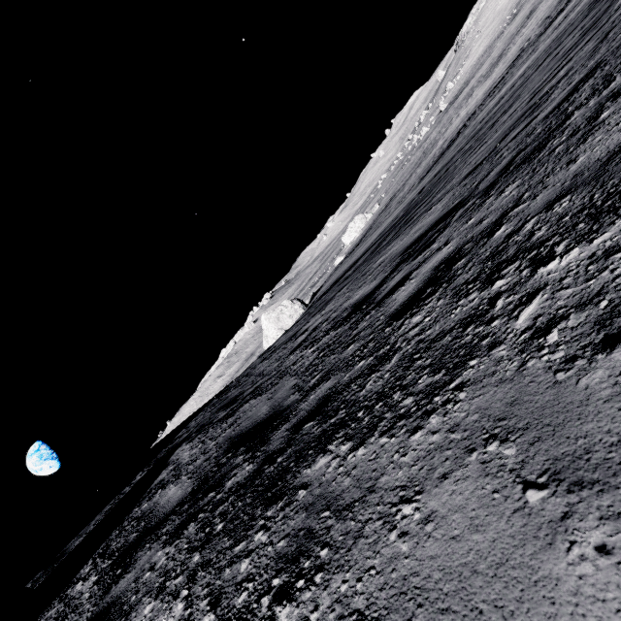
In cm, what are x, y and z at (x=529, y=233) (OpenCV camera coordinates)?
(138, -49, 196)

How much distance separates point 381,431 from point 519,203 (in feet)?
7.38

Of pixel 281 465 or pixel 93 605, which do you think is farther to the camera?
pixel 93 605

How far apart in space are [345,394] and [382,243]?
33.4ft

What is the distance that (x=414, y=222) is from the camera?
7266mm

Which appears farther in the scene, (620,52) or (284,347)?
(284,347)

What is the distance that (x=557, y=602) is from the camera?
58cm

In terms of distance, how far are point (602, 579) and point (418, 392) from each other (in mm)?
995

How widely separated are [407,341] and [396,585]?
5.16 ft

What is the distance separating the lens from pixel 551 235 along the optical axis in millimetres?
1714

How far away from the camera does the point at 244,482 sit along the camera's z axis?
2.48 m

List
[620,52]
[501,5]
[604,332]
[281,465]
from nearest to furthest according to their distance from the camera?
[604,332]
[281,465]
[620,52]
[501,5]

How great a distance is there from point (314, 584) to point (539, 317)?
4.29 ft

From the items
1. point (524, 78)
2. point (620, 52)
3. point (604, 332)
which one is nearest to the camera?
point (604, 332)

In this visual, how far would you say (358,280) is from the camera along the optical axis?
7.12 meters

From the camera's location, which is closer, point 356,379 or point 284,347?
point 356,379

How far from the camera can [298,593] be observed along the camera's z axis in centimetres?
107

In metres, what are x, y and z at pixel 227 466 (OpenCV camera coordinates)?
(-0.90, 1.69, 3.37)

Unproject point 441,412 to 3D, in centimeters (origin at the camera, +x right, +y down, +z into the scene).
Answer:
(54, 42, 127)

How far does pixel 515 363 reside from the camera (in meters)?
1.18

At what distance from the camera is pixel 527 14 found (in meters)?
44.1

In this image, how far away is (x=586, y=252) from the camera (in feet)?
4.43

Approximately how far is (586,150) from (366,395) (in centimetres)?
236
